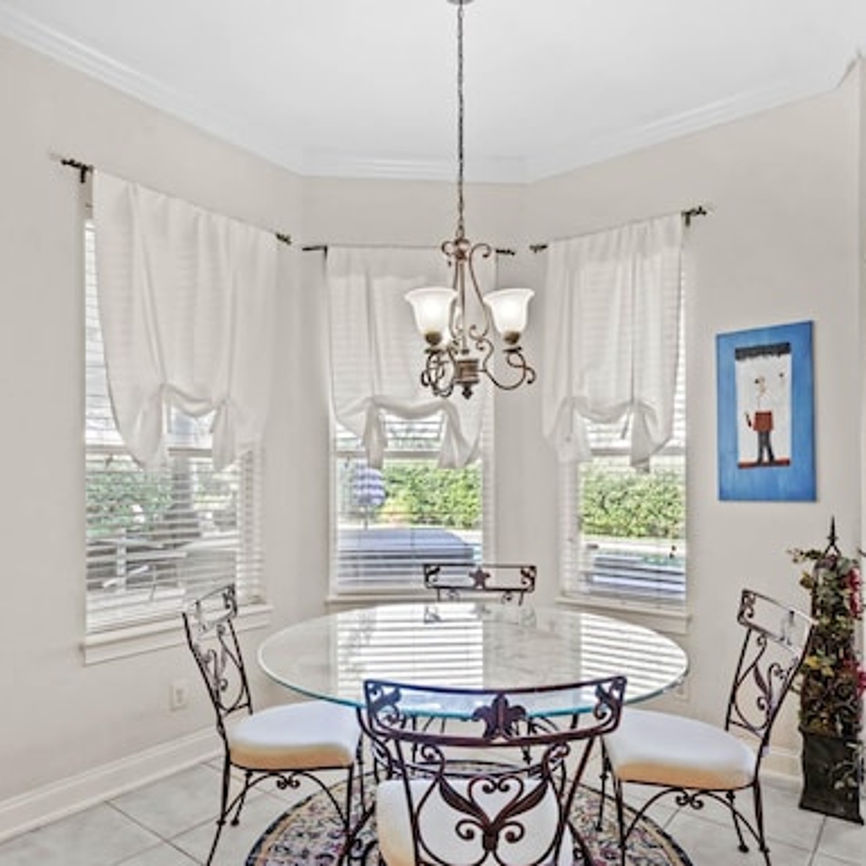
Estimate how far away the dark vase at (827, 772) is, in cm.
266.0
